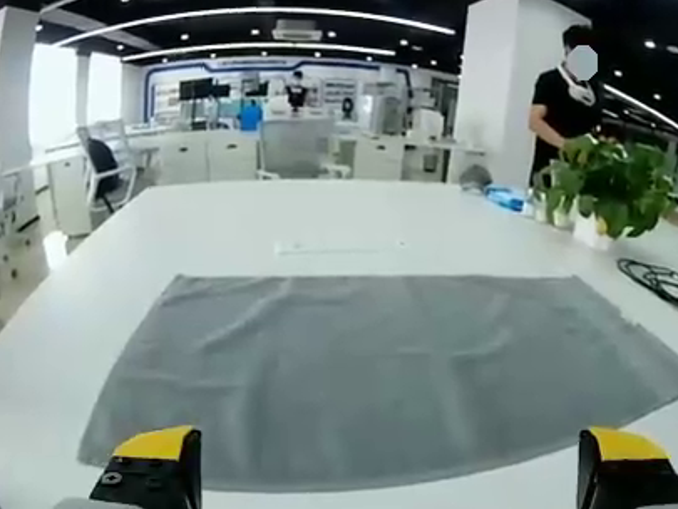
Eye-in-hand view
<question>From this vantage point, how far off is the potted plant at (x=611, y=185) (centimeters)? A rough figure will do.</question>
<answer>64 centimeters.</answer>
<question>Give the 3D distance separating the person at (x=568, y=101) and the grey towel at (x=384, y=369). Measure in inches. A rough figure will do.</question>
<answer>71 inches.</answer>
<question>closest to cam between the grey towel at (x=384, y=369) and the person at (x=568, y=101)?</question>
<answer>The grey towel.</answer>
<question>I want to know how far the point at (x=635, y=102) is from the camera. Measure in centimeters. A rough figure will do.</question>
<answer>384 centimeters.</answer>
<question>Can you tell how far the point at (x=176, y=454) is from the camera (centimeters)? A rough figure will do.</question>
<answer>9 centimeters.</answer>
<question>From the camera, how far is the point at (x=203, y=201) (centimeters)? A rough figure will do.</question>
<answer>93 centimeters.</answer>
